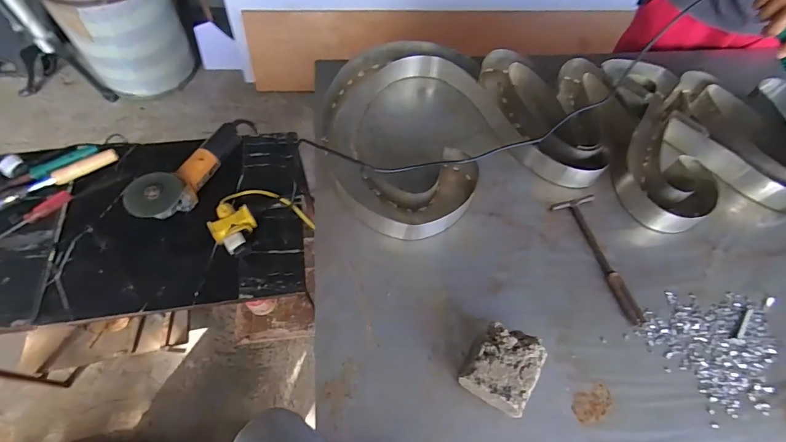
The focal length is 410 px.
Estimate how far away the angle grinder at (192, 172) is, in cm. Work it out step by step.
Endpoints: (125, 209), (256, 127)
True size ~ 33.1 cm
Size in the image = sqrt((256 - 125)**2 + (209 - 127)**2) = 155 px
Depth = focal length * true size / size in the image = 410 * 33.1 / 155 = 87.6 cm
